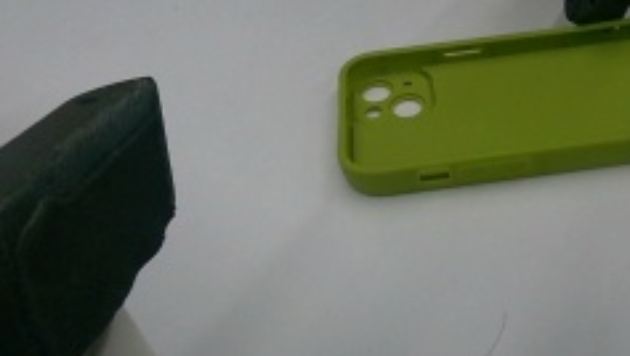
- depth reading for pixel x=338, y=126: 0.231 m
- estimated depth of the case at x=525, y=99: 0.230 m
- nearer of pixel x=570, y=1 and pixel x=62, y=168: Pixel x=62, y=168
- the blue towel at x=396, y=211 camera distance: Not in the image
